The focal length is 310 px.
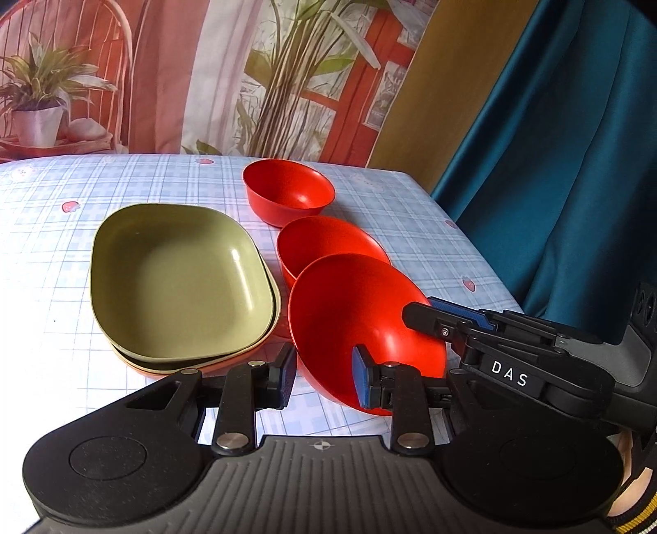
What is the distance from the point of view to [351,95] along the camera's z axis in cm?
53.2

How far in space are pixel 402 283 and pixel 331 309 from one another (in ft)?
0.18

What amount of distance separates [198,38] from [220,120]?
0.579 feet

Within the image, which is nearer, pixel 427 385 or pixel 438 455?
pixel 438 455

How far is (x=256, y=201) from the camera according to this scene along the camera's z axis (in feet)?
1.12

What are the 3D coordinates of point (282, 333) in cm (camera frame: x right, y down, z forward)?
(-3.6, 5.3, 27.5)

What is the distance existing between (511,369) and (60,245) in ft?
1.35

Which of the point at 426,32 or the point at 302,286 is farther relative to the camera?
the point at 426,32

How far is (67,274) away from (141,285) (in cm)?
10.9

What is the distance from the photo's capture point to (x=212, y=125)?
51.8 centimetres

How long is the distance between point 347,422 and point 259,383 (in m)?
0.17

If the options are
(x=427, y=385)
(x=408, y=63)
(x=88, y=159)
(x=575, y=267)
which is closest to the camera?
(x=427, y=385)

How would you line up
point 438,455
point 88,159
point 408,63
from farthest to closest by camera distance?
1. point 408,63
2. point 88,159
3. point 438,455

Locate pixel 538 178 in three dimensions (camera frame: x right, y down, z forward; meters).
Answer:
(0.375, -0.168, 0.416)

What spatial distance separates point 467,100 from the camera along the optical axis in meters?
0.60

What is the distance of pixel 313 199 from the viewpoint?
16.41 inches

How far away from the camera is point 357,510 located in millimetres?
40

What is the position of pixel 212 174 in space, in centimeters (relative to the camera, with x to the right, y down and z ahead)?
(-16.5, -15.2, 42.7)

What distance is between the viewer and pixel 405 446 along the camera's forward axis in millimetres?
57

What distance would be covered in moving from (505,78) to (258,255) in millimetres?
721

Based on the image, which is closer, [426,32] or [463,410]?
[463,410]

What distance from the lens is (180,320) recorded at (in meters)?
0.23

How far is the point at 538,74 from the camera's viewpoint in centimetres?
47.0
